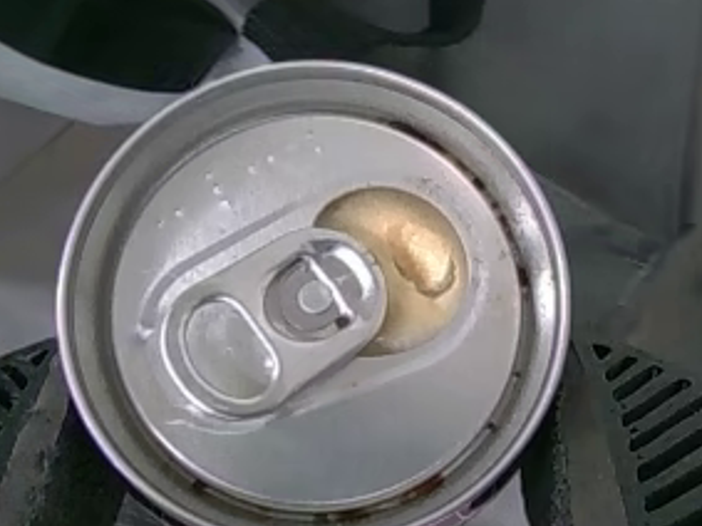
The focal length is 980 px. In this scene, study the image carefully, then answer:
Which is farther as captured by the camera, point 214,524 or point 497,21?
point 497,21

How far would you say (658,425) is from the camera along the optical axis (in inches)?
3.81

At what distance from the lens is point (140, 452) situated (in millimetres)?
103

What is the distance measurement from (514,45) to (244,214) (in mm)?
171

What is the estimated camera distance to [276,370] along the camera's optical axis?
4.04 inches

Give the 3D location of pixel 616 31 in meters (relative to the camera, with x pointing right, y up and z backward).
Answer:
(0.071, 0.062, -0.258)

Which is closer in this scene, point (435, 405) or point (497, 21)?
point (435, 405)

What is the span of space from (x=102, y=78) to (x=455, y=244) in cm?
16.7

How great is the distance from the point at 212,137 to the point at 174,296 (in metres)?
0.02

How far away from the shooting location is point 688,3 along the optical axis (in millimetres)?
262

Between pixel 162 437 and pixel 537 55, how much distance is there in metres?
0.18

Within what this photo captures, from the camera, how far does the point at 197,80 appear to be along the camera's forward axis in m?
0.27

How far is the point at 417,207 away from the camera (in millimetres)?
107

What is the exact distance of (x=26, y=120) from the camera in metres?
0.29

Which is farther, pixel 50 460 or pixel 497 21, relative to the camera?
pixel 497 21

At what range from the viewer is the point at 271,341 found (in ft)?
0.34

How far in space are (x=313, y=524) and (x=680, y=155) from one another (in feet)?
0.51

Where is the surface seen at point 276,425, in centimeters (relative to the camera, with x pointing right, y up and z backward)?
(-0.8, -1.7, -10.3)

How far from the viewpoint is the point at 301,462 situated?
10.2 cm

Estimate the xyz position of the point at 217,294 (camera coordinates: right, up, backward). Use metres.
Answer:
(-0.014, -0.003, -0.105)

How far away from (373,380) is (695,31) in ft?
0.61
